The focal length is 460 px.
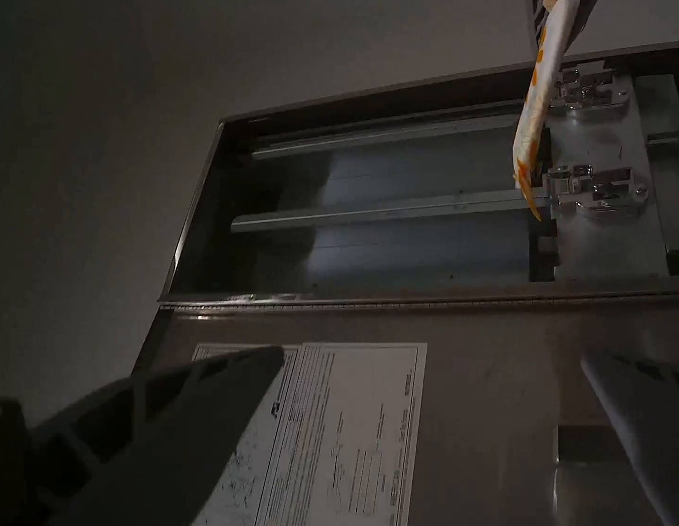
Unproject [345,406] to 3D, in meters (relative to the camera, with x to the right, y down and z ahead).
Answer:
(0.004, 0.133, 0.430)

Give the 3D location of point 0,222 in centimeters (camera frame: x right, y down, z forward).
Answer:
(-78.8, -8.5, 104.7)

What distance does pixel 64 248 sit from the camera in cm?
86.8

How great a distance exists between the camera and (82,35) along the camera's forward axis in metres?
0.93

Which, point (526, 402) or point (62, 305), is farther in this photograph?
point (62, 305)

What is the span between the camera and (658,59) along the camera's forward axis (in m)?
0.42

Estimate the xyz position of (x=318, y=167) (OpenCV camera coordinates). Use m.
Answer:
(-0.034, -0.141, 0.692)

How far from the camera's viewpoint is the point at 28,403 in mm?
735

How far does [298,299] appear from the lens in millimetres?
499

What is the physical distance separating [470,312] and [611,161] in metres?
0.20

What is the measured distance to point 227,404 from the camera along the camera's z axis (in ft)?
0.31

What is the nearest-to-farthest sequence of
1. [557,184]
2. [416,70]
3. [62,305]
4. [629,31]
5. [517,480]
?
1. [517,480]
2. [557,184]
3. [629,31]
4. [416,70]
5. [62,305]

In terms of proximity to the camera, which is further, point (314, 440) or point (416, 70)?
point (416, 70)

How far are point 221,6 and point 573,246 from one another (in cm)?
76.1

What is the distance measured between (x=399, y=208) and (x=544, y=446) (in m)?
0.29

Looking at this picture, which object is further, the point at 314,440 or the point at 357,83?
the point at 357,83

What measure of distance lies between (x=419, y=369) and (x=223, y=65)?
725mm

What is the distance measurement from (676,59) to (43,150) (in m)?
1.27

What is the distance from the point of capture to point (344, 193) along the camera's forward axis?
67.0 cm

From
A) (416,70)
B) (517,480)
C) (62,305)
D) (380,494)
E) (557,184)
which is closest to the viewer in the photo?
(517,480)

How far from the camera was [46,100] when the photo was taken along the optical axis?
1.14m

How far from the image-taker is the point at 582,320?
370 mm

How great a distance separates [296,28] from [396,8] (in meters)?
0.20
